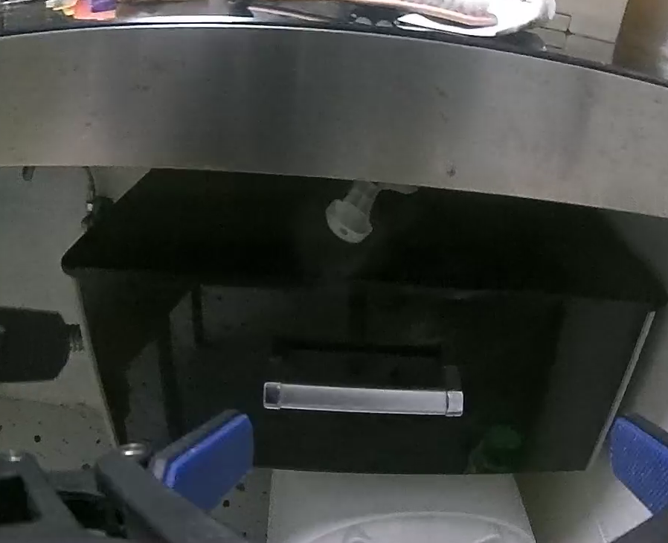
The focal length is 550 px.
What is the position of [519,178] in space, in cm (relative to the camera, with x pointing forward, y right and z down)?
(25.9, 9.0, -4.7)

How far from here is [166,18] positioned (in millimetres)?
234

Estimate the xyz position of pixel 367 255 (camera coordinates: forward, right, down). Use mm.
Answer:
(398, 24, -11)

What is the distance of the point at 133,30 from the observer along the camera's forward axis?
9.03 inches

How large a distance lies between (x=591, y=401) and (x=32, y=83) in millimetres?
459

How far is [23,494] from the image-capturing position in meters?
0.078

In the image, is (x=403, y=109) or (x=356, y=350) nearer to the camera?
(x=403, y=109)

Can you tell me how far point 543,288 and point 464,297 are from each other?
0.061 meters

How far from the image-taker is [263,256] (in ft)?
1.289

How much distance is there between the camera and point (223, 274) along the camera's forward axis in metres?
0.374

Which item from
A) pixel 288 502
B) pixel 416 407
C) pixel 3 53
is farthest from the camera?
pixel 288 502

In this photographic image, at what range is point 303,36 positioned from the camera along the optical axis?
0.753ft

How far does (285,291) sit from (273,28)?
18.9 centimetres

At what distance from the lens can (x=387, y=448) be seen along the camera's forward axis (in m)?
0.434

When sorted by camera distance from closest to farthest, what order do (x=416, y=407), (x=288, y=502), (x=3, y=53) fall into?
1. (x=3, y=53)
2. (x=416, y=407)
3. (x=288, y=502)

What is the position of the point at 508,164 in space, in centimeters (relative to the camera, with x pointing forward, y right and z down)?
(25.5, 8.3, -5.2)

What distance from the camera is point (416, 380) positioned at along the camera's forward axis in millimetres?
402

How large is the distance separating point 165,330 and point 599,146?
313mm

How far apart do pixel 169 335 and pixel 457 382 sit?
0.714 ft

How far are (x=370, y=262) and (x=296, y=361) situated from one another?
3.54 inches

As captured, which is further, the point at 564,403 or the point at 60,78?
the point at 564,403

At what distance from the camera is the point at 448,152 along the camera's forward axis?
0.254 metres

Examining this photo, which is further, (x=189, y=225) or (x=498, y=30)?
(x=189, y=225)
